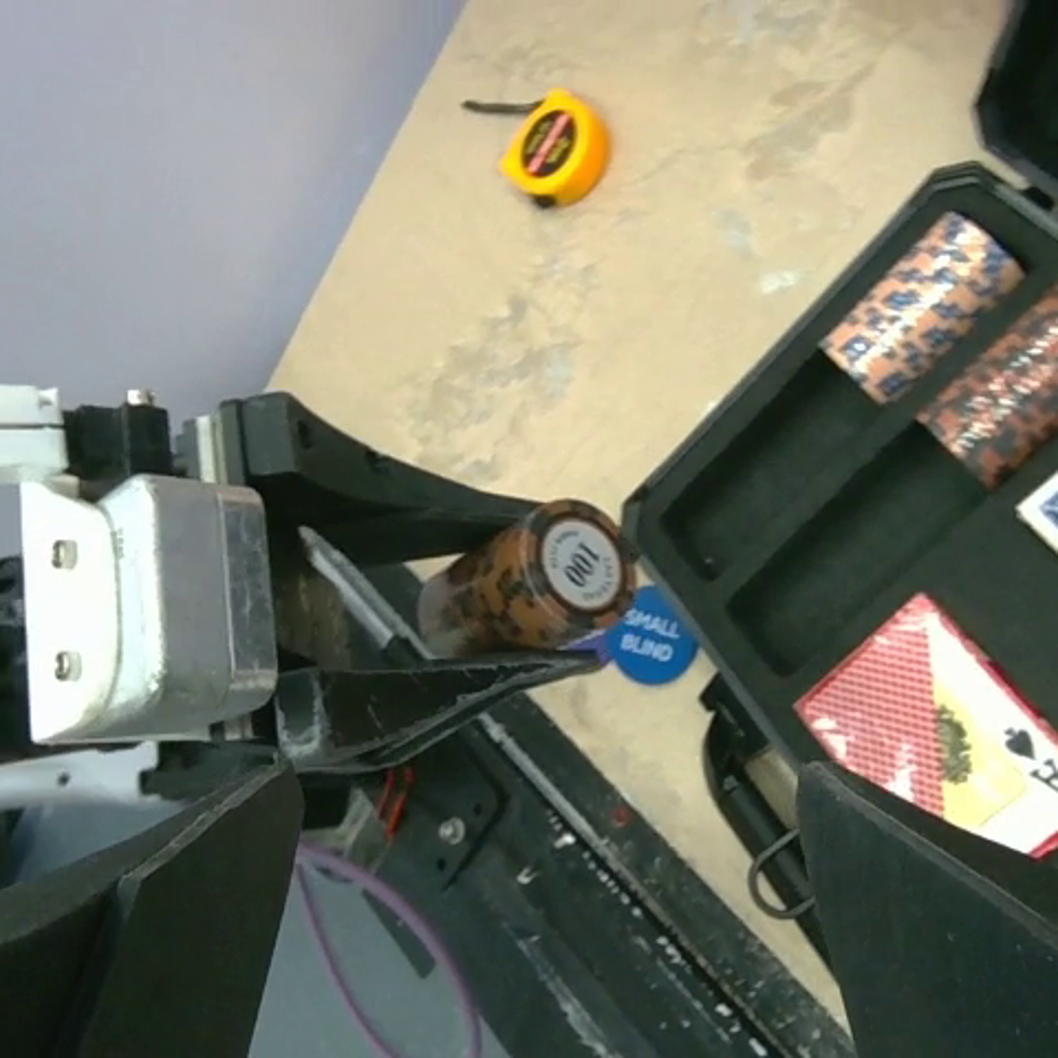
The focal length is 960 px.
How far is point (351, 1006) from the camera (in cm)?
55.4
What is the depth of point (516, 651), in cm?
28.8
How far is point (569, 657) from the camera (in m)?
0.294
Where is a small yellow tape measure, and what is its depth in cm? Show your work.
Pixel: (556, 155)
Edges: (502, 162), (594, 110)
Size in pixels = √((594 − 502)² + (162 − 110)²) = 106 px
Physical size ≈ 6.2 cm
Depth = focal length × physical size ÷ size in pixels = 960 × 6.2 ÷ 106 = 56.2 cm
